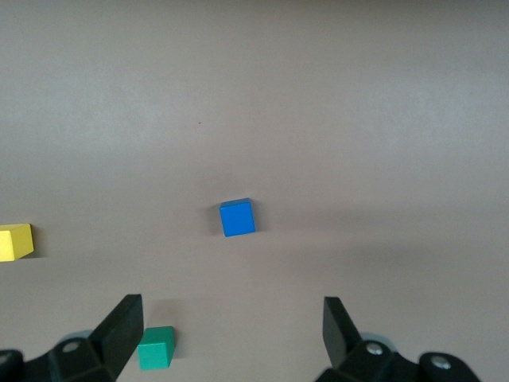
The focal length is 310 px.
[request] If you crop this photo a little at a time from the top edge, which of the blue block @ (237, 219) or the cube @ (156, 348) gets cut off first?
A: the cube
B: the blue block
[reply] B
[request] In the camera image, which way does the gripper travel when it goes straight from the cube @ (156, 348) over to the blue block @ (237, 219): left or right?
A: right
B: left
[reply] A
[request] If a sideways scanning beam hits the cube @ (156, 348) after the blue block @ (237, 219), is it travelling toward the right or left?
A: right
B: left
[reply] B
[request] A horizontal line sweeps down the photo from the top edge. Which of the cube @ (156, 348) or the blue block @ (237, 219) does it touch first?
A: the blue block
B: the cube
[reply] A
